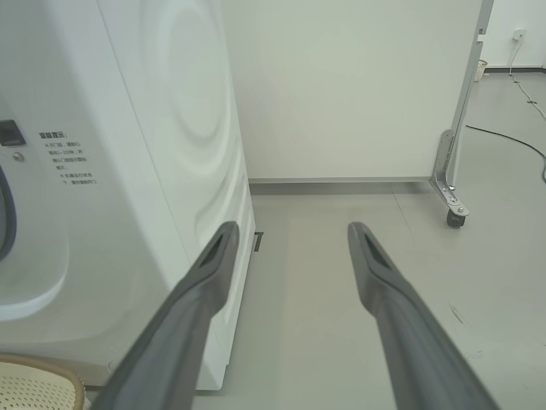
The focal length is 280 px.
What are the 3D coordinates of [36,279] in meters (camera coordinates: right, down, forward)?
(-0.287, 0.090, 0.333)

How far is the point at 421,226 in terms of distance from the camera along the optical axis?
2.630 feet

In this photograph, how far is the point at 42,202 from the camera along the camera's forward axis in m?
0.268

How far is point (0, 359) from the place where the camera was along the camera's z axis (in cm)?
40.0

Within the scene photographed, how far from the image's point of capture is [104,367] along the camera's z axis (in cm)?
41.9

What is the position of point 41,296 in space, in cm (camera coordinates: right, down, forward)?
(-28.8, 11.3, 33.9)

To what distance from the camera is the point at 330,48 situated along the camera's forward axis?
72.5cm

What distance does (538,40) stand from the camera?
2.440m

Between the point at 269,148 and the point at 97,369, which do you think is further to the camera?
the point at 269,148

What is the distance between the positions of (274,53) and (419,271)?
65.9 centimetres

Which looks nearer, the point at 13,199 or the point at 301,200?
the point at 13,199

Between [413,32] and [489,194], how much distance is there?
1.951ft

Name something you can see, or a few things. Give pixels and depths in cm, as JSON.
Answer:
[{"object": "caster", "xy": [452, 216], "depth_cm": 76.5}]

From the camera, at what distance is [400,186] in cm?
100.0

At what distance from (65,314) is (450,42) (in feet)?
3.097

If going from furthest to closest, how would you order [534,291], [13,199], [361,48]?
[361,48], [534,291], [13,199]

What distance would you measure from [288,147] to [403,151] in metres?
0.348

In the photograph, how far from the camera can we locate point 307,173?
3.001 ft
